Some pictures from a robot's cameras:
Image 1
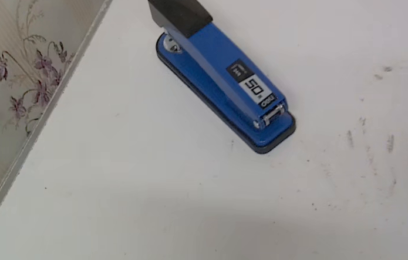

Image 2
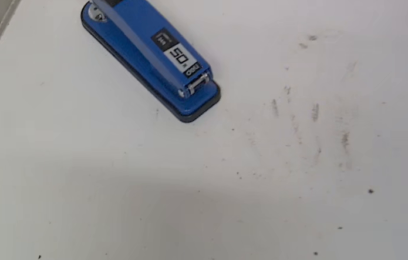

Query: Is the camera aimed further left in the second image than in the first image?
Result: No.
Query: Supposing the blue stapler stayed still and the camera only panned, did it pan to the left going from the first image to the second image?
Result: No.
